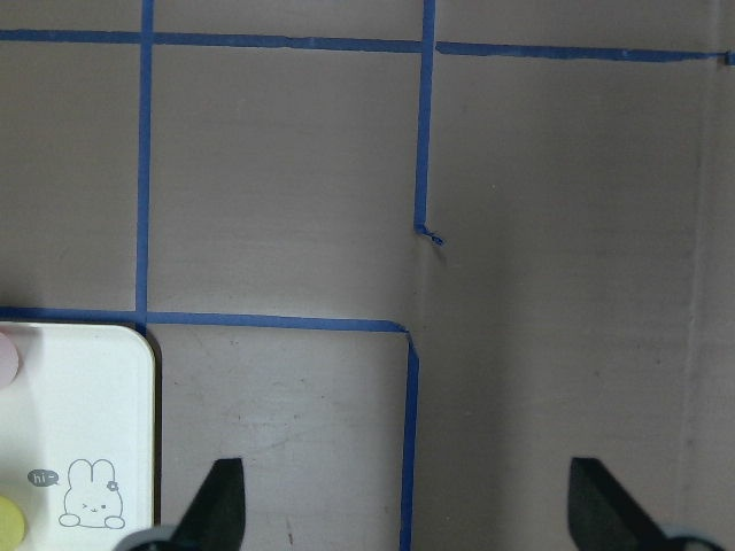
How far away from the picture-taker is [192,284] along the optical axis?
18.34 inches

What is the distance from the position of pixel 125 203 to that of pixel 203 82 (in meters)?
0.12

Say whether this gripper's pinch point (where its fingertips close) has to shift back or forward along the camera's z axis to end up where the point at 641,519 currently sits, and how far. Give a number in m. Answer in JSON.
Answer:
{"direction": "back", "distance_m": 0.047}

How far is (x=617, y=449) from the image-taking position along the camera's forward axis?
468 millimetres

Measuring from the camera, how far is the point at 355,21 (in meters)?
0.45

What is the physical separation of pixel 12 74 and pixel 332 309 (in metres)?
0.34

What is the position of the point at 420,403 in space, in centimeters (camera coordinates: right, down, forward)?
(4.4, 11.1, 46.8)

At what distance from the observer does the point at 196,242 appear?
0.46 meters

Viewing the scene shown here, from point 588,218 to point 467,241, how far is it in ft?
0.34

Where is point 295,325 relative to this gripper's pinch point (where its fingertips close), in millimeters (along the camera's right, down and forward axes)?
(-78, -16, 306)

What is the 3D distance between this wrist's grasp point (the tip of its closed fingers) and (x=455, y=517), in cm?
35.4

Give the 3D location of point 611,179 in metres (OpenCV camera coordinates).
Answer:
(0.207, -0.084, 0.456)

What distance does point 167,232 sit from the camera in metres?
0.46

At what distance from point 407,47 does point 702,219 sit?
0.29m

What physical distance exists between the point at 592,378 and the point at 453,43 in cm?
31.3

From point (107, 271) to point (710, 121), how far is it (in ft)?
1.76

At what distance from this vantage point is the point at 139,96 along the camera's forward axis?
0.46 meters

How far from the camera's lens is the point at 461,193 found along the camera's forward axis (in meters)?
0.46

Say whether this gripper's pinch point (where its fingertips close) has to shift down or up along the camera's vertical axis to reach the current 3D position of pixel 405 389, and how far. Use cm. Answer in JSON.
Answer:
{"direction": "down", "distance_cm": 4.1}

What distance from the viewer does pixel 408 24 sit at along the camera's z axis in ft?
1.48

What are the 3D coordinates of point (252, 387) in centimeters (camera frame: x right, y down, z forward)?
(-10.4, 9.7, 46.9)

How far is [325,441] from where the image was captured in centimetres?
47.1
